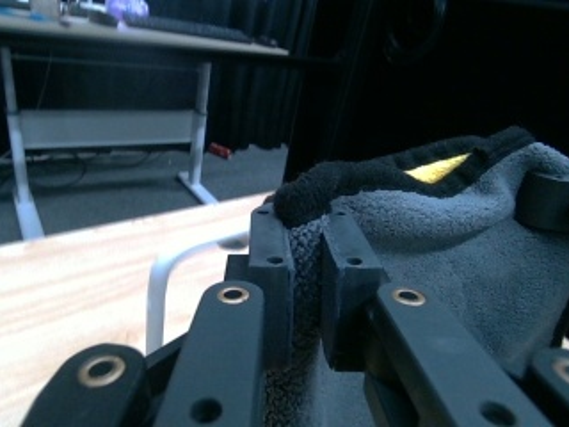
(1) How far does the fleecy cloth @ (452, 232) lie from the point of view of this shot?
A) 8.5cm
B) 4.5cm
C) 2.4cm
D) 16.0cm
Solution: D) 16.0cm
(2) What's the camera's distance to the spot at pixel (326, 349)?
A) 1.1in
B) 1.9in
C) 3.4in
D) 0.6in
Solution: C) 3.4in
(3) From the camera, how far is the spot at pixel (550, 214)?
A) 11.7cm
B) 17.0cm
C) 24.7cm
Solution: B) 17.0cm
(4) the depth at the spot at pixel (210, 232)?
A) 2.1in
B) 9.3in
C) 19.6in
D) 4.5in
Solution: C) 19.6in
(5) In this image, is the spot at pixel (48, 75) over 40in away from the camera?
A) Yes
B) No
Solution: A) Yes
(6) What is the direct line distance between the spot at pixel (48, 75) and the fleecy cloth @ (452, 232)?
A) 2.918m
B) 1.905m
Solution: B) 1.905m
